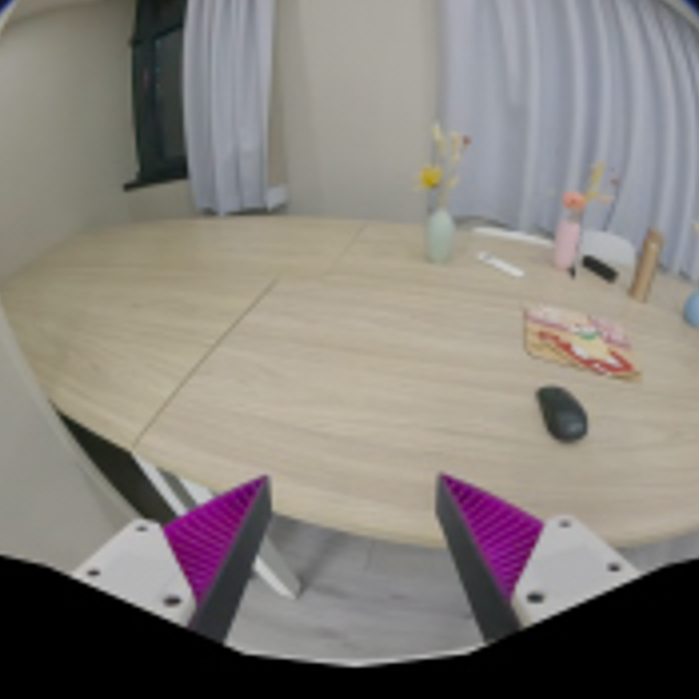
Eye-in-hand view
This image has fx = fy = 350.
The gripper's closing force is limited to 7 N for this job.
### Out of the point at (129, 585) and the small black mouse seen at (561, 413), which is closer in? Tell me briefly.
The point at (129, 585), by the look of it.

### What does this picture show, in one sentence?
It shows a gripper facing a light wooden table with a black mouse, a colorful patterned flat item and flower vases, with curtains behind it.

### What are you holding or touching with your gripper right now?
Nothing; the gripper is empty.

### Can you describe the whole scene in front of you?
A light wooden table stands in a room with beige walls and pale grey-blue curtains. On the table are a black computer mouse, a colorful patterned flat item, vases with flowers, a tan cylindrical object and a few small items. Two gripper fingers with purple ridged pads are visible at the bottom of the view.

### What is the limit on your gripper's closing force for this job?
The closing force is limited to 7 N.

